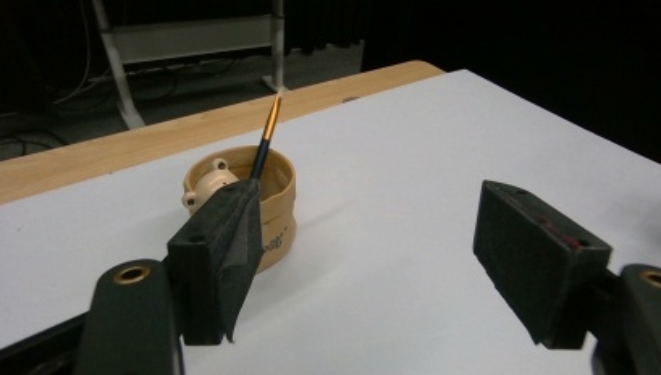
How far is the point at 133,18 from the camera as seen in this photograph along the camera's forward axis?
5.145ft

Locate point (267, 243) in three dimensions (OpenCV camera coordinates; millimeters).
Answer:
(-46, 41, 258)

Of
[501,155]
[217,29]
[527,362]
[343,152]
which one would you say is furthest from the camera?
[217,29]

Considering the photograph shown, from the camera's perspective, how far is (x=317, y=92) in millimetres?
567

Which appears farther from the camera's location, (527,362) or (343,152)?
(343,152)

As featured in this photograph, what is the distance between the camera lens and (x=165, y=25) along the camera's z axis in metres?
1.509

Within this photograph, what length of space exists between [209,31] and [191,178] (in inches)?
64.20

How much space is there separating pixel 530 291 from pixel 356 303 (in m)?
0.205

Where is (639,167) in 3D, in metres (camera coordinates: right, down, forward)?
(0.418, -0.027, 0.466)

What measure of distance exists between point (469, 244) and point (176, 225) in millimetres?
267

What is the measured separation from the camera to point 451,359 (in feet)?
0.802

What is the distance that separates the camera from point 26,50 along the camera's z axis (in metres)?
1.170

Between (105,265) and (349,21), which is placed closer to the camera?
(105,265)

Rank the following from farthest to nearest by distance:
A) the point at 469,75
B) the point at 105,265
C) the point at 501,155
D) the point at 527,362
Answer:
the point at 469,75 → the point at 501,155 → the point at 105,265 → the point at 527,362

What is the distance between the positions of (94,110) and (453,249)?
1785 mm

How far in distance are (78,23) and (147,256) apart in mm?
1716

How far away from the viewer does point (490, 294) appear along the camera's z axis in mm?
289

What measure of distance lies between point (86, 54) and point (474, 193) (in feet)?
6.060

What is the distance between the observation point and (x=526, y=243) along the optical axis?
0.079 m

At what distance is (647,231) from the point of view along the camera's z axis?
0.372 metres

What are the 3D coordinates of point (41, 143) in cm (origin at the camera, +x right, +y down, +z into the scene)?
(-114.9, -17.7, 138.7)

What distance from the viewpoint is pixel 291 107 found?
0.522 m

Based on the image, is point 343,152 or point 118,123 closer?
point 343,152
